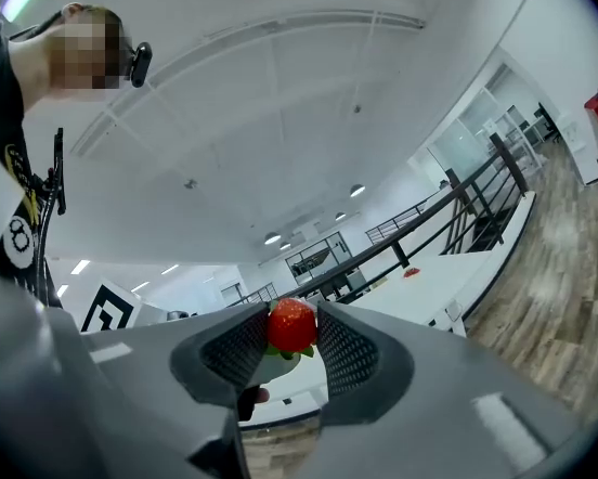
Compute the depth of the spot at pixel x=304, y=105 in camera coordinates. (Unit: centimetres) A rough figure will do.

248 centimetres

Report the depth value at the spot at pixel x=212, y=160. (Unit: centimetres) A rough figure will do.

261 centimetres

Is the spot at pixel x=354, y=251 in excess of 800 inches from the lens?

nope

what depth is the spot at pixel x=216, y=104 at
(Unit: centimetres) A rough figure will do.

180 centimetres

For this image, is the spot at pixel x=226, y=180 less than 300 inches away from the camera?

yep

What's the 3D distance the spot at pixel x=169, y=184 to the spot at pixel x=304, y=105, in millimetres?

2962 millimetres

